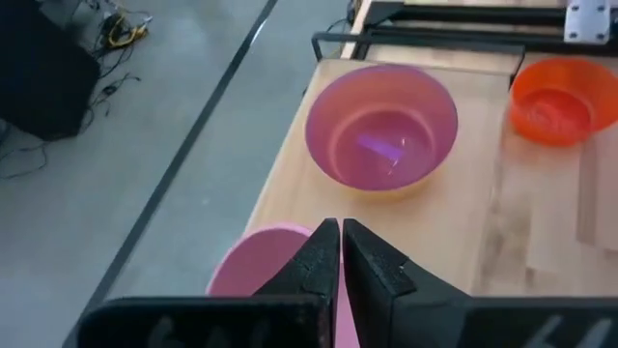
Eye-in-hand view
For the pink bowl at pixel (380, 130), is its width over 20 centimetres? True or false? -> False
Who is nearer to the camera, the small orange bowl at pixel (565, 87) or the pink bowl at pixel (380, 130)? Answer in a sentence. -> Of the small orange bowl at pixel (565, 87) and the pink bowl at pixel (380, 130), the lower depth value goes to the pink bowl.
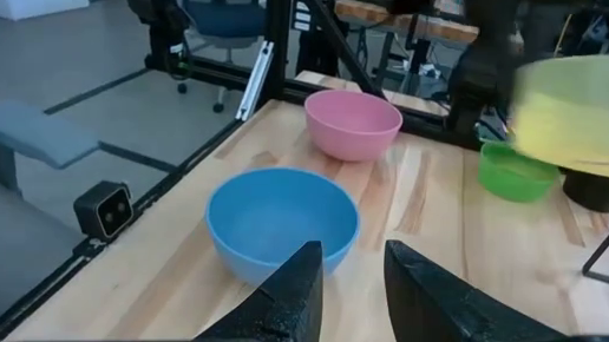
Who is nearer to the camera, the lime green bowl at pixel (519, 178) or the blue bowl at pixel (281, 208)? Answer in a sentence. -> Of the lime green bowl at pixel (519, 178) and the blue bowl at pixel (281, 208), the lower depth value goes to the blue bowl.
